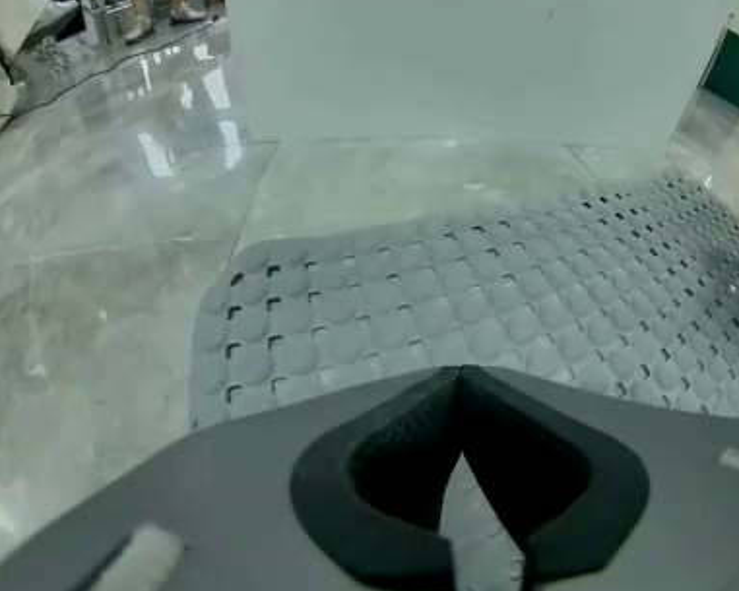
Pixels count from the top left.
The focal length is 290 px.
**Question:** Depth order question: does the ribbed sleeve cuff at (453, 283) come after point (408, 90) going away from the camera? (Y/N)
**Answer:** Not visible

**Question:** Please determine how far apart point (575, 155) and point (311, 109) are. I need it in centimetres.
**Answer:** Around 35.5 cm

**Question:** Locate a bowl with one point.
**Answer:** Not in this picture

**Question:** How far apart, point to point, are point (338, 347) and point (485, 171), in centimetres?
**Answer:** Around 23.9 cm

